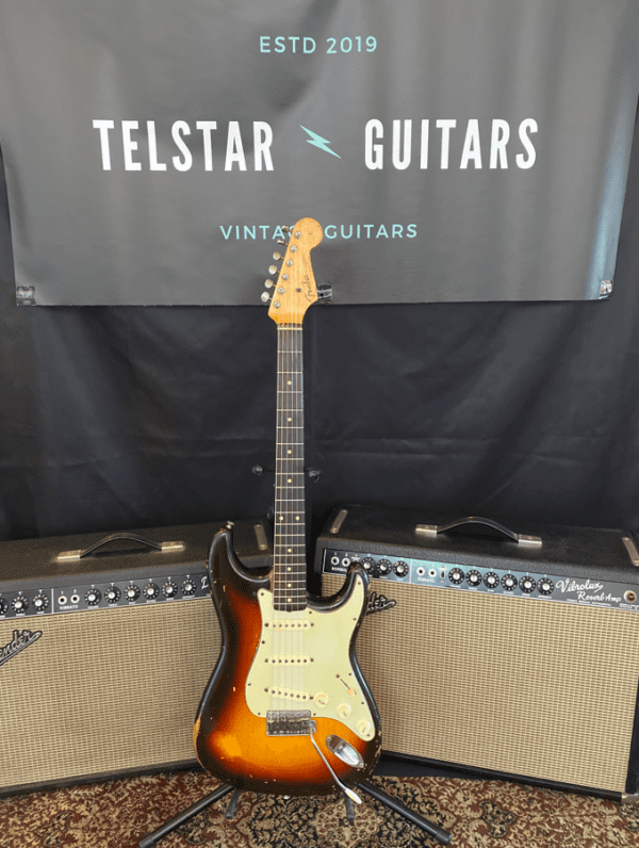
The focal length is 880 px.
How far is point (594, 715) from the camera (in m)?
1.476
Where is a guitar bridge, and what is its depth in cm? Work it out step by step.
Pixel: (290, 722)
Endpoints: (266, 722), (316, 726)
Size in the image = √((316 - 266)² + (726 - 722)²) = 50 px
True size ≈ 8.0 cm
Distance from the camera = focal length · true size / size in the image = 880 · 8.0 / 50 = 140.8 cm
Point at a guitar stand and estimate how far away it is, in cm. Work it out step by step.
Pixel: (350, 814)
Endpoints: (137, 844), (448, 831)
Size in the image = √((448 - 137)² + (844 - 831)²) = 311 px
True size ≈ 51.6 cm
Distance from the camera = focal length · true size / size in the image = 880 · 51.6 / 311 = 146.0 cm
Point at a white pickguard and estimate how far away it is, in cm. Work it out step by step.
Pixel: (310, 665)
Endpoints: (267, 590), (361, 737)
Size in the image = √((361 - 267)² + (737 - 590)²) = 174 px
True size ≈ 28.0 cm
Distance from the camera = focal length · true size / size in the image = 880 · 28.0 / 174 = 141.6 cm
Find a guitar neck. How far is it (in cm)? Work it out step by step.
Pixel: (290, 473)
Endpoints: (290, 324), (290, 609)
Size in the image = 609 - 324 = 285 px
True size ≈ 46.3 cm
Distance from the camera = focal length · true size / size in the image = 880 · 46.3 / 285 = 143.0 cm
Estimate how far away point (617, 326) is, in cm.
167.3
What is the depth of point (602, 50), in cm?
149.8
